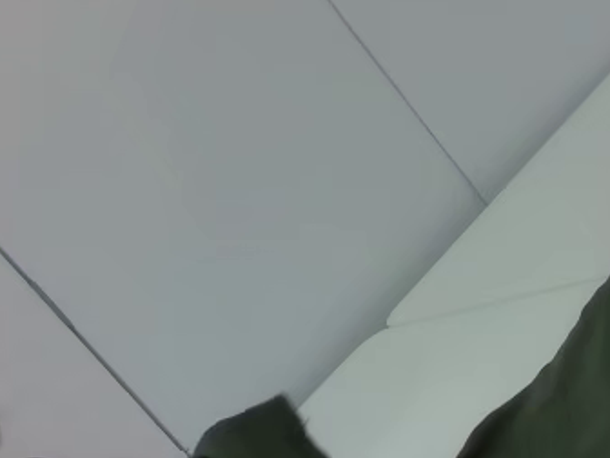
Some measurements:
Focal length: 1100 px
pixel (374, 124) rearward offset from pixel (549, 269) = 25.8 cm
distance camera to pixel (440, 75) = 108.6 cm
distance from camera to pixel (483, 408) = 66.7 cm
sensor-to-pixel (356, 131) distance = 103.9 cm
